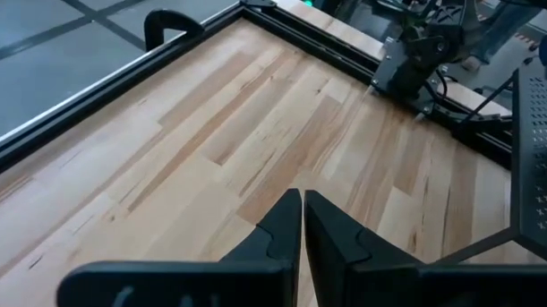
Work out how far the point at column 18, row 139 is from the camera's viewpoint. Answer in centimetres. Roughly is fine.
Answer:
33 centimetres
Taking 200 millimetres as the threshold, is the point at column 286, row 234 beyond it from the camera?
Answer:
nope
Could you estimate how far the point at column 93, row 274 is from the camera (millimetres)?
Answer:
34 millimetres
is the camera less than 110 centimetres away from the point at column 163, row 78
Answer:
yep
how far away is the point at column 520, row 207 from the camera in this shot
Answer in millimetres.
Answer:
258 millimetres
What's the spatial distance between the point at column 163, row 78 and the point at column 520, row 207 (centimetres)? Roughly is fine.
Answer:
48 centimetres
